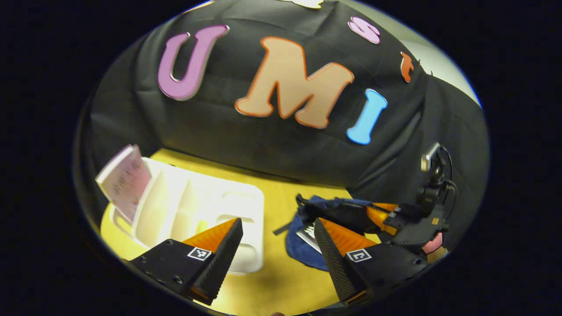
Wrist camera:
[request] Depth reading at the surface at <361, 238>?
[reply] 8.6 cm
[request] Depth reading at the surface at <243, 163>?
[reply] 58.7 cm
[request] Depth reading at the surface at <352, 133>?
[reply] 55.8 cm
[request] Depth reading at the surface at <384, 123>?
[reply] 54.0 cm
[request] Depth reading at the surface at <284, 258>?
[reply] 33.4 cm
